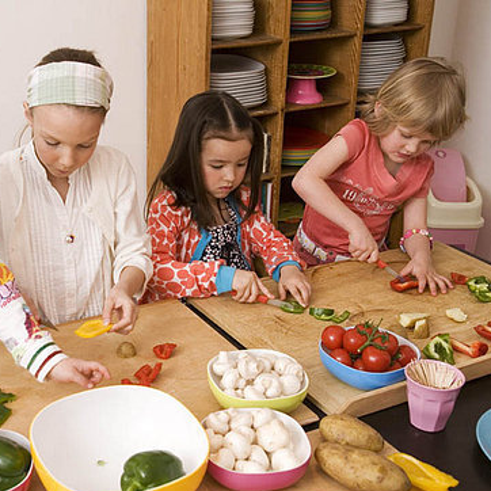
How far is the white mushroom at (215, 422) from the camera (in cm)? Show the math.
Edges: (204, 422), (229, 422)
Real size ≈ 4.4 cm
Size in pixels = 229 - 204 = 25 px
Focal length ≈ 710 px
Depth = focal length * real size / size in pixels = 710 * 4.4 / 25 = 125.0 cm
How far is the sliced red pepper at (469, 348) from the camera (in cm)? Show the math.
Edges: (451, 345), (488, 348)
Real size ≈ 8.4 cm
Size in pixels = sqrt((488 - 451)^2 + (348 - 345)^2) = 37 px
Depth = focal length * real size / size in pixels = 710 * 8.4 / 37 = 161.2 cm
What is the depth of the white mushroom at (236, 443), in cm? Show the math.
Edges: (227, 433), (248, 456)
Real size ≈ 5.3 cm
Size in pixels = sqrt((248 - 227)^2 + (456 - 433)^2) = 31 px
Depth = focal length * real size / size in pixels = 710 * 5.3 / 31 = 121.4 cm
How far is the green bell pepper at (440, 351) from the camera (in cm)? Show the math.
Edges: (422, 350), (453, 350)
Real size ≈ 7.1 cm
Size in pixels = 453 - 422 = 31 px
Depth = focal length * real size / size in pixels = 710 * 7.1 / 31 = 162.6 cm
